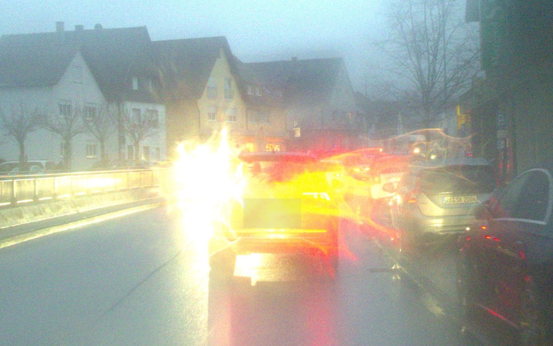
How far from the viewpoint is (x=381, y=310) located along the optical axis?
41.3ft

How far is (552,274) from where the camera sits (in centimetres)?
758

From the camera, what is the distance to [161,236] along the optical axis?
53.1ft

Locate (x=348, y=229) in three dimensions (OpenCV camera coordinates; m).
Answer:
(0.94, 0.74, 16.31)

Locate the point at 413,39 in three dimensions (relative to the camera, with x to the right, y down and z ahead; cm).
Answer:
(266, -258, 2426)

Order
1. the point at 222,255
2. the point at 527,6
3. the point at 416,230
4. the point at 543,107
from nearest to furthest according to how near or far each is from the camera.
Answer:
the point at 222,255 < the point at 416,230 < the point at 543,107 < the point at 527,6

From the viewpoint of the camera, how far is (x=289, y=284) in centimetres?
1606

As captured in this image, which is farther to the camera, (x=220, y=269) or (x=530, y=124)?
(x=530, y=124)

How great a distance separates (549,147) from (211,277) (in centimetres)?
1500

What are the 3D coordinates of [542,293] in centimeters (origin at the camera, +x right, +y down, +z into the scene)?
(162, 73, 763)

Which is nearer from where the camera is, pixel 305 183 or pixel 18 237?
pixel 305 183

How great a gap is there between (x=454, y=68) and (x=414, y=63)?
0.86 meters

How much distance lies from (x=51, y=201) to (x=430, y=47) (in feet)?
32.3

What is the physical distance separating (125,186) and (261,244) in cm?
2246

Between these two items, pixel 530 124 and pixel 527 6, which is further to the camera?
pixel 527 6

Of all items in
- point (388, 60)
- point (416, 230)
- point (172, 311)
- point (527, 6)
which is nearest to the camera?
point (172, 311)

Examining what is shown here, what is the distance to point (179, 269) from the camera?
1667 centimetres

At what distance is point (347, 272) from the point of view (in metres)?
16.8

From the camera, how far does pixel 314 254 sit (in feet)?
53.3

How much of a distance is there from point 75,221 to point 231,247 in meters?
12.2

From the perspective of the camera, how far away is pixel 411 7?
25519 mm

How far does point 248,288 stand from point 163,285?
4.06ft

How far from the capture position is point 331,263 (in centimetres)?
1621
